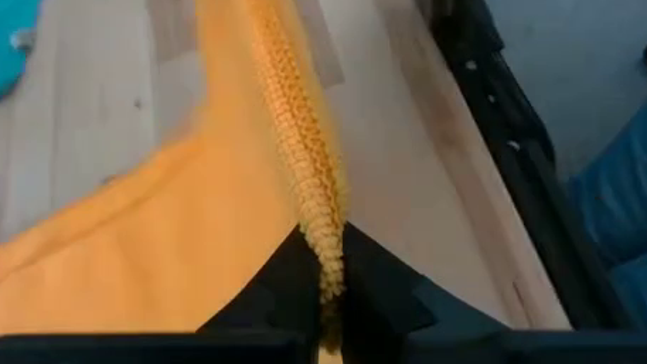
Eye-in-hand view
The z-distance from the camera to pixel column 41, row 152 is 32.7 cm.
The estimated depth of pixel column 551, row 67 from the camera is 113.1 cm.
Along the camera's viewing axis, pixel column 10, row 317 is 27.7 cm out.
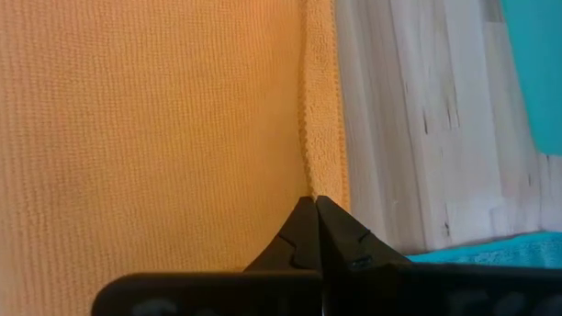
The z-distance from the camera to pixel column 261, row 227 is 14.8 cm.
The estimated depth of pixel column 339, row 231 from the camera is 7.7 cm.
Along the camera's viewing axis, pixel column 95, row 134 is 11.8 cm out.
